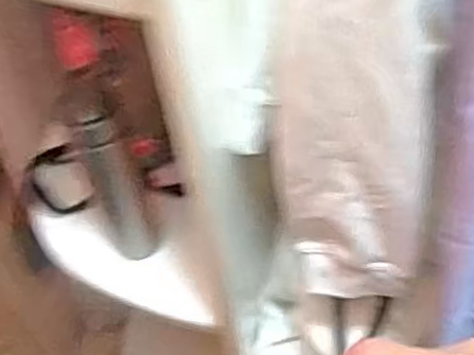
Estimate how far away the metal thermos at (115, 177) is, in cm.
83.5
